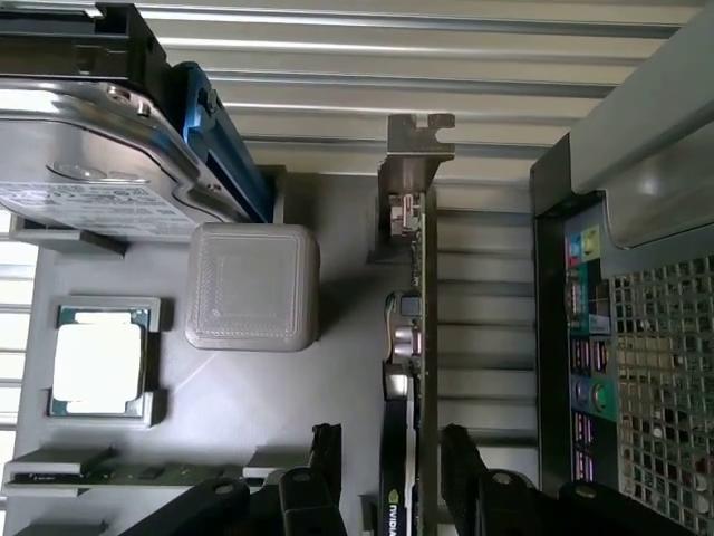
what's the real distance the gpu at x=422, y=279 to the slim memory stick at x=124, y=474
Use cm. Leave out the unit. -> 17.4
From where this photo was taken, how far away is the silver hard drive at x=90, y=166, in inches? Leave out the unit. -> 5.0
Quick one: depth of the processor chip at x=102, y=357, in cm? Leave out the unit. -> 21.7
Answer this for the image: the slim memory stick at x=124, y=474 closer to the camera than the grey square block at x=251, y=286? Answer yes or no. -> no
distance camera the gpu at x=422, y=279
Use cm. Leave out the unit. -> 16.2
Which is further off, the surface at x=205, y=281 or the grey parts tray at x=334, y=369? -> grey parts tray at x=334, y=369
